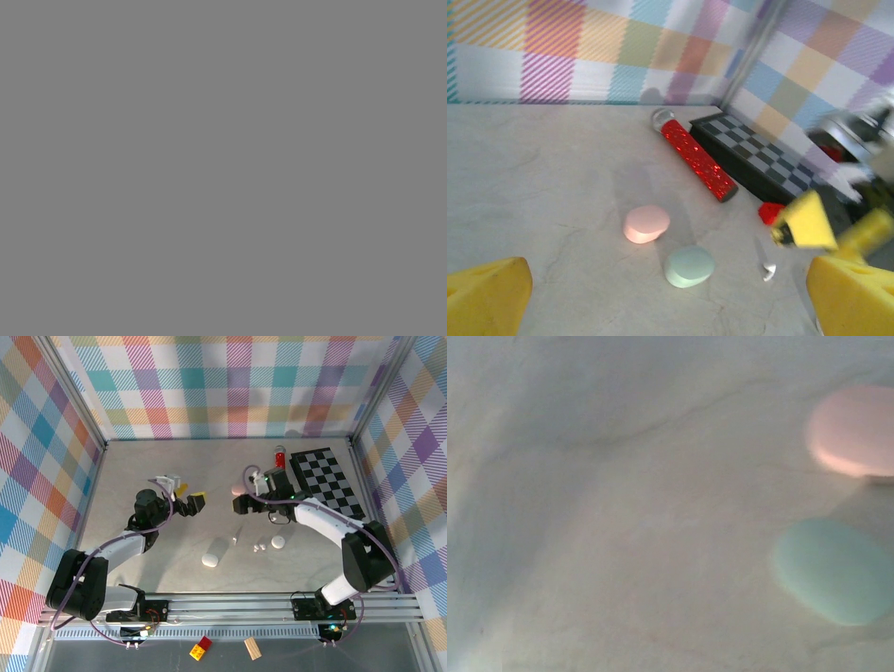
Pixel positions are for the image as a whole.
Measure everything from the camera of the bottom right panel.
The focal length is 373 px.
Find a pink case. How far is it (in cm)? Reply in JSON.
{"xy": [875, 431], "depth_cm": 17.6}
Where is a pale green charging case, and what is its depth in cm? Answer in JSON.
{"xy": [837, 571], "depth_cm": 17.0}
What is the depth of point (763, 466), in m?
0.227
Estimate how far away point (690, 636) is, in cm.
22.6
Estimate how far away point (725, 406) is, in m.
0.250
